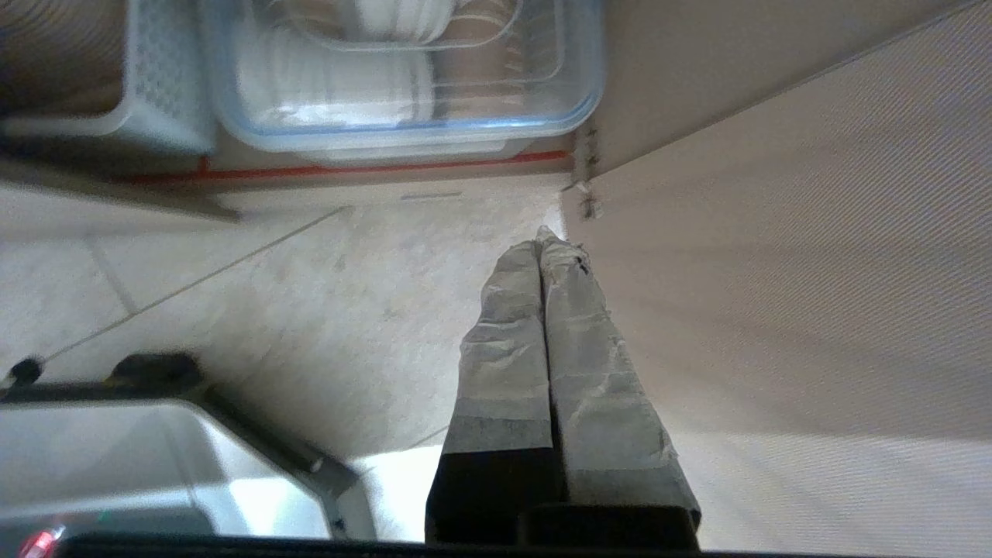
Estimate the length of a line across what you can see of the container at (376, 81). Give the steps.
Actual span: about 30.7 cm
Opposite edges: (211, 81), (603, 81)
Apparent span = 603 - 211 = 392 px
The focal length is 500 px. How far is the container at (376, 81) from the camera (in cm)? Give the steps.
Depth = focal length * actual span / apparent span = 500 * 30.7 / 392 = 39.2 cm
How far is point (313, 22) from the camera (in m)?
0.393
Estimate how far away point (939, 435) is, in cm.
17.1
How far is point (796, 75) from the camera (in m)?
0.220
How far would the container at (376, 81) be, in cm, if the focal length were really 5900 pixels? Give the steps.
Depth = focal length * actual span / apparent span = 5900 * 30.7 / 392 = 462.1 cm
